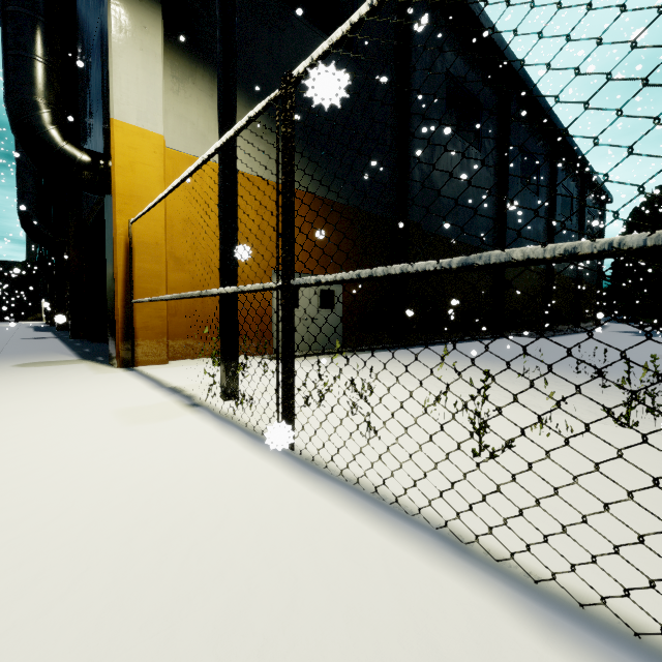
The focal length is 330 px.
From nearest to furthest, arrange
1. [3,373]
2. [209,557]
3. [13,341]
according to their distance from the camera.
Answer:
[209,557] < [3,373] < [13,341]

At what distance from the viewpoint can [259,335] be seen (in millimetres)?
9469

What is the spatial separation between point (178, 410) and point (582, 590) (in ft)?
12.3

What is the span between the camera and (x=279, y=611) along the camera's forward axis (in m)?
1.24

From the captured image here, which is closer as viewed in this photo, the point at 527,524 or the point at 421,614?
the point at 421,614

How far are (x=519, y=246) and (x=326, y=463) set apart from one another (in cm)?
2522

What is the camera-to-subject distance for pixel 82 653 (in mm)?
1086

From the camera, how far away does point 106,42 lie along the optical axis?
21.8 feet

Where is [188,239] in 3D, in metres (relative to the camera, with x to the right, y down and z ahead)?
(-3.46, -2.23, 8.06)

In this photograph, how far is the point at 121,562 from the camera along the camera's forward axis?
148 cm

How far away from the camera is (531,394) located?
5395 mm

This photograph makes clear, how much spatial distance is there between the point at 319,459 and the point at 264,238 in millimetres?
8012

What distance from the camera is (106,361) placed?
7.74 m

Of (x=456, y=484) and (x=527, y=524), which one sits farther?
(x=456, y=484)

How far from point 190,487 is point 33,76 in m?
9.22

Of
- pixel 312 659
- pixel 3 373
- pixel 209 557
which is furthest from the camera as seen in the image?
pixel 3 373

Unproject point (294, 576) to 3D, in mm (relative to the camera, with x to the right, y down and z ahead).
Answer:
(-155, 1037, 1397)

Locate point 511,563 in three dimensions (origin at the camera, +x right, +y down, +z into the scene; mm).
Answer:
(813, 1045, 1490)

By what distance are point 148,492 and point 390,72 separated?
15.9 m

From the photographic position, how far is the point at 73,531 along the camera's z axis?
1692 mm

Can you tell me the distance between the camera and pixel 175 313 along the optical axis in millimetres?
7922

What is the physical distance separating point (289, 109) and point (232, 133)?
1069mm

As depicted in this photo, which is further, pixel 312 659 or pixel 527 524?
pixel 527 524
